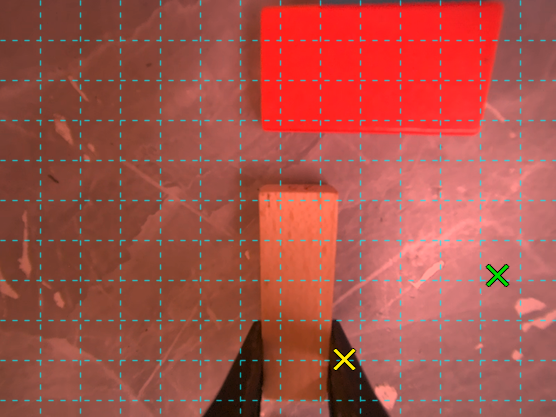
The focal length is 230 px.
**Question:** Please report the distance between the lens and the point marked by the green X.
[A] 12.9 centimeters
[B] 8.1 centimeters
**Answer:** [B] 8.1 centimeters

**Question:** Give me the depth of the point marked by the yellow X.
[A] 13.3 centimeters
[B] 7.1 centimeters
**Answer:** [B] 7.1 centimeters

